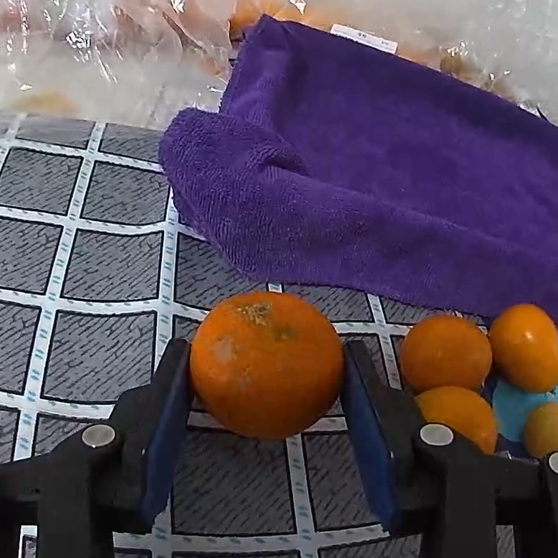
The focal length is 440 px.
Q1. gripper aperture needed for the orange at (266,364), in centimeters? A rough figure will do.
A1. About 4 cm.

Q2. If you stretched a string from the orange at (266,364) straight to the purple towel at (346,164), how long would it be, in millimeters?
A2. About 156 mm.

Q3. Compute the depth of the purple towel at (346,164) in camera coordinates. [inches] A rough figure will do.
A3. About 9 in.

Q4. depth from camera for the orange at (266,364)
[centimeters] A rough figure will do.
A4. About 10 cm.

